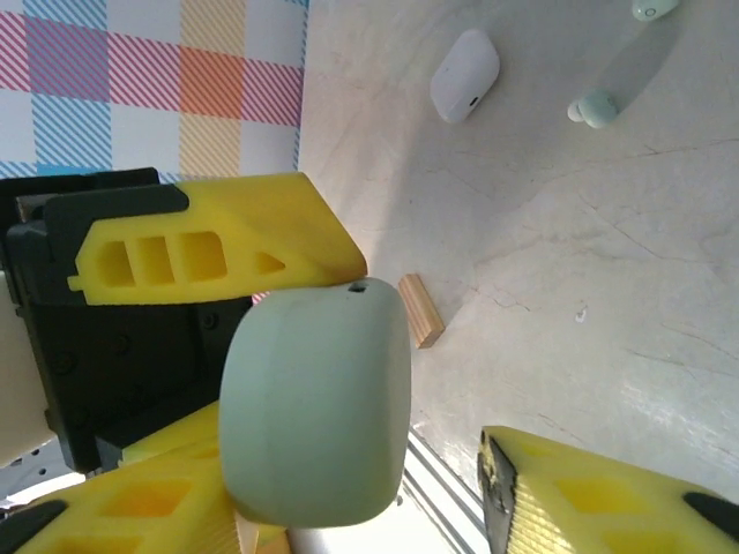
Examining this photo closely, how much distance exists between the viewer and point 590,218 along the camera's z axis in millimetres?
249

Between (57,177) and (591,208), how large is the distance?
245 millimetres

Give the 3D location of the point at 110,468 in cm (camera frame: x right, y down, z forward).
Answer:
(-6.9, 5.1, 12.2)

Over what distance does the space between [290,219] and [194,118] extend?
0.64m

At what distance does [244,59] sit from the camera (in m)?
0.66

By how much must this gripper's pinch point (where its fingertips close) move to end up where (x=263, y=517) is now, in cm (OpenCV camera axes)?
(-1.7, 0.1, -2.5)

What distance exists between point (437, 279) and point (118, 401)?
11.10 inches

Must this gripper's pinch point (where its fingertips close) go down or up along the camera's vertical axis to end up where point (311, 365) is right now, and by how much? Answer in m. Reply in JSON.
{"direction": "up", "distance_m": 0.023}

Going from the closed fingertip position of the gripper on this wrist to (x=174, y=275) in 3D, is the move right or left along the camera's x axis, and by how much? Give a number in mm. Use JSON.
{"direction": "left", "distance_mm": 41}

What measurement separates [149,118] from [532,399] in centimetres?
61.0

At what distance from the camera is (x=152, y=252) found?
0.319 ft

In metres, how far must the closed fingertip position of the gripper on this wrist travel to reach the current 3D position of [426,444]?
0.33

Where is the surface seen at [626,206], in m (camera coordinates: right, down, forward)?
(0.134, -0.037, 0.231)

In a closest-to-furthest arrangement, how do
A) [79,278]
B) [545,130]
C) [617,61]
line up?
1. [79,278]
2. [617,61]
3. [545,130]

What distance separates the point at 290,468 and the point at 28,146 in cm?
69.3

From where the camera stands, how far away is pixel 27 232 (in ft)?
0.36

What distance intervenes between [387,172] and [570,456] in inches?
15.49

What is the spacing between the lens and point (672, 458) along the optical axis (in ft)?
0.70

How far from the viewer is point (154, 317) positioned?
0.14 meters

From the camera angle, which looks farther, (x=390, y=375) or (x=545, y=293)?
(x=545, y=293)

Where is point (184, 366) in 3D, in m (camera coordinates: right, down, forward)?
(-0.059, 0.029, 0.148)

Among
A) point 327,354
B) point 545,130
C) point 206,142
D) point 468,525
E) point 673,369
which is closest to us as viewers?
point 327,354

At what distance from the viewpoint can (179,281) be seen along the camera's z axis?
9.5 cm

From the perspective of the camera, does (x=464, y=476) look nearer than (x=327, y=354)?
No

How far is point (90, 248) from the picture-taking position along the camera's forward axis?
9.9 cm

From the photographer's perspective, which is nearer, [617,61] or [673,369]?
[673,369]

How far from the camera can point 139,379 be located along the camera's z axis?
0.445ft
